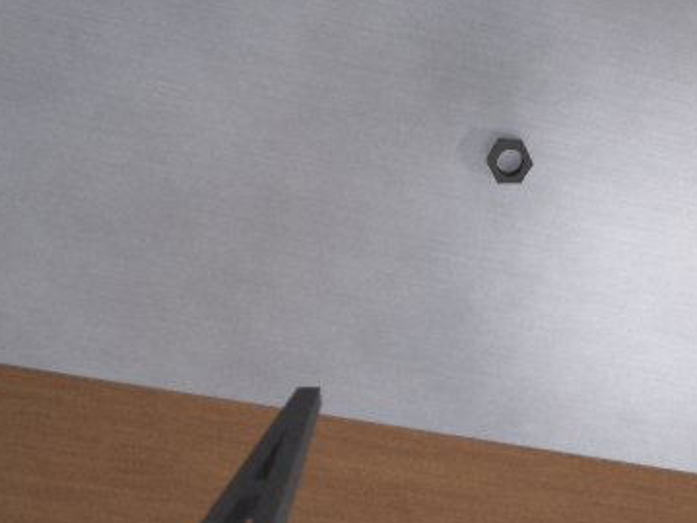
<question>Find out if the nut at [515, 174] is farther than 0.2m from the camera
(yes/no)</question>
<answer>yes</answer>
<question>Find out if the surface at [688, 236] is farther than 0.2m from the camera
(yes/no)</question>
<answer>yes</answer>
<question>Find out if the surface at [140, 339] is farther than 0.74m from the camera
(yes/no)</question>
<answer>no</answer>
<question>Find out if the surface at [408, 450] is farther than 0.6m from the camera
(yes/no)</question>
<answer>yes</answer>
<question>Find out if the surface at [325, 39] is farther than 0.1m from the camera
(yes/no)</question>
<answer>yes</answer>
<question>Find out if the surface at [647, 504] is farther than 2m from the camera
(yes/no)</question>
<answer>no</answer>
